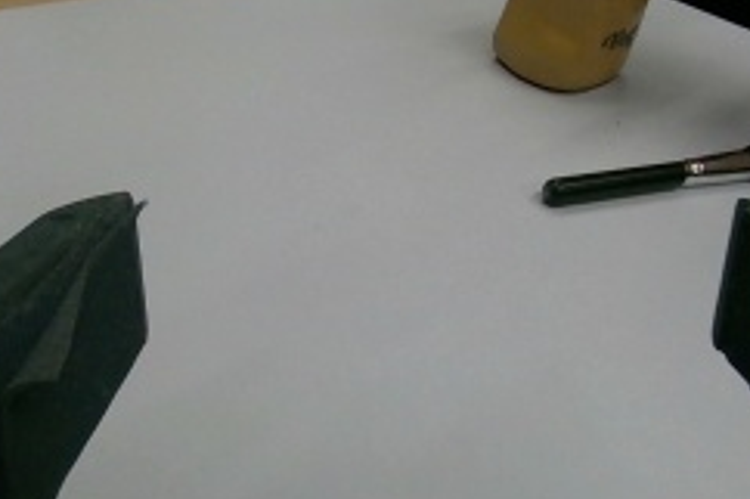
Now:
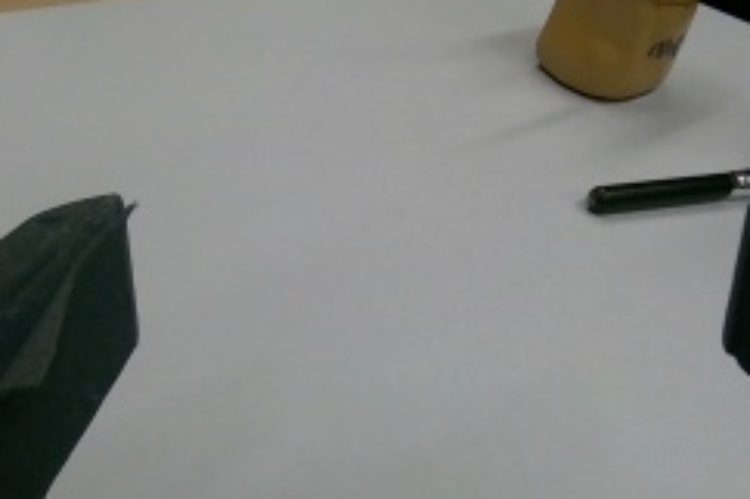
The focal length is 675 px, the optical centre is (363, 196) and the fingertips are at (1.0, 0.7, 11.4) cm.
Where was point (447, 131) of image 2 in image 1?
[405, 127]
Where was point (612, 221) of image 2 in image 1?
[566, 213]
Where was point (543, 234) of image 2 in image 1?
[503, 227]
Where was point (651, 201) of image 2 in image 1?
[605, 192]
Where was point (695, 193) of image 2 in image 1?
[649, 183]
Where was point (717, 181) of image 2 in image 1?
[670, 170]
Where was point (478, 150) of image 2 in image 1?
[436, 145]
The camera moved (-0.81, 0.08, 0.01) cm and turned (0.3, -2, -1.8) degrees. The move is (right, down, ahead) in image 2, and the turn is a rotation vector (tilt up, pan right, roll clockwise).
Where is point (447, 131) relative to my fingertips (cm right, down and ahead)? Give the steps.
In image 1: (405, 127)
Lens distortion: small
Without the rotation = (405, 127) rotated by (-0.3, 2, 1.8) degrees = (431, 132)
Parallax in x = 431 − 447 = -16 px
Pixels from centre = 431 − 363 = 68 px
Depth = (focal length × move right − pixels from centre × move ahead) / parallax = (675 × (-0.81) − 68 × 0.01) / (-16) = (-546.75 − 0.68) / (-16) = -547.43 / (-16) = 34.2 cm
Right of the camera = (x − centre x) × depth / focal length = (447 − 363) × 34.2 / 675 = 4.3 cm
Down from the camera = (y − centre y) × depth / focal length = (131 − 196) × 34.2 / 675 = -3.3 cm
From the fingertips = (right, down, depth) − fingertips = (4.3, -3.3, 34.2) − (1.0, 0.7, 11.4) = (3.3, -4.0, 22.8) cm
Between the fingers? no
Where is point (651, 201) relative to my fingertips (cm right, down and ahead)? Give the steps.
In image 1: (605, 192)
Lens distortion: small
Without the rotation = (605, 192) rotated by (-0.3, 2, 1.8) degrees = (632, 204)
Parallax in x = 632 − 651 = -19 px
Pixels from centre = 632 − 363 = 269 px
Depth = (focal length × move right − pixels from centre × move ahead) / parallax = (675 × (-0.81) − 269 × 0.01) / (-19) = (-546.75 − 2.69) / (-19) = -549.44 / (-19) = 28.9 cm
Right of the camera = (x − centre x) × depth / focal length = (651 − 363) × 28.9 / 675 = 12.3 cm
Down from the camera = (y − centre y) × depth / focal length = (201 − 196) × 28.9 / 675 = 0.2 cm
From the fingertips = (right, down, depth) − fingertips = (12.3, 0.2, 28.9) − (1.0, 0.7, 11.4) = (11.3, -0.5, 17.5) cm
Between the fingers? no
